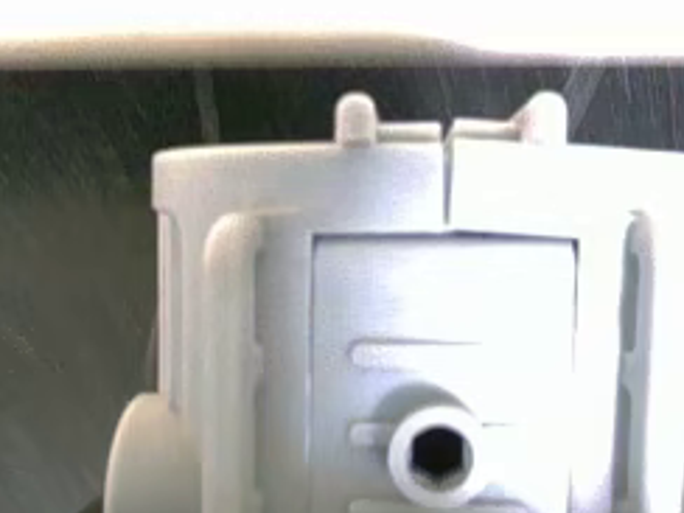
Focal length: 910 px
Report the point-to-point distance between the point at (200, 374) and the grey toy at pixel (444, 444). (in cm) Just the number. 2.1
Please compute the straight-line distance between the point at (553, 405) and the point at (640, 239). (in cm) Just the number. 1.5
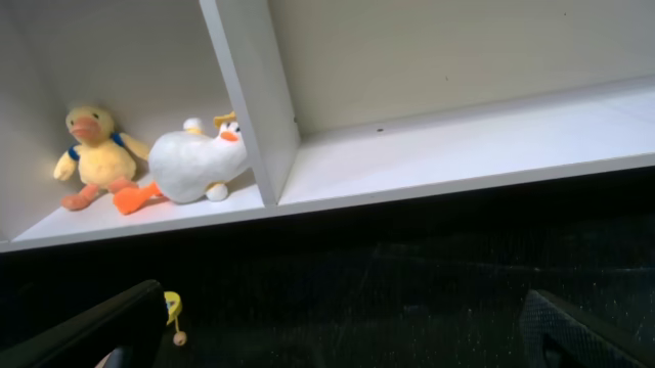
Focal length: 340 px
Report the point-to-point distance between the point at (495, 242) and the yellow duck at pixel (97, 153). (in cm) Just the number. 48.6
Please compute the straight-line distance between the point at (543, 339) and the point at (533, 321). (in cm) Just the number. 0.6
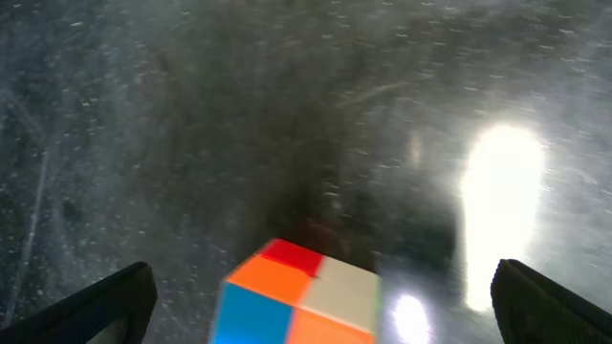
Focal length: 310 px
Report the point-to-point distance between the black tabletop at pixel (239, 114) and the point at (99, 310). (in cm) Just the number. 10.3
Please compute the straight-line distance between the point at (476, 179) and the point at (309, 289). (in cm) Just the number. 8.1
